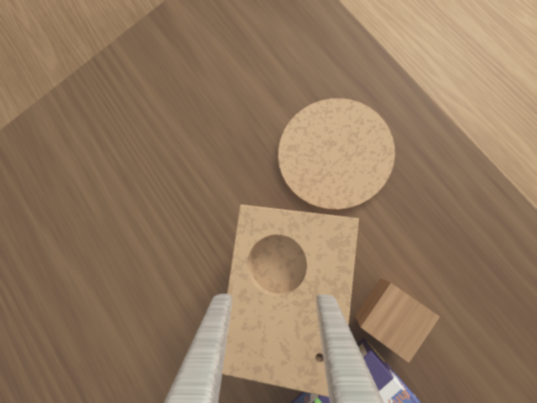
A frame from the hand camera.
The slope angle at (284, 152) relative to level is 0°.
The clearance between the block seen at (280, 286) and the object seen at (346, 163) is 1.2 cm.
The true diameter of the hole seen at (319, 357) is 0.5 cm.
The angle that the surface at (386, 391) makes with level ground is 0°.
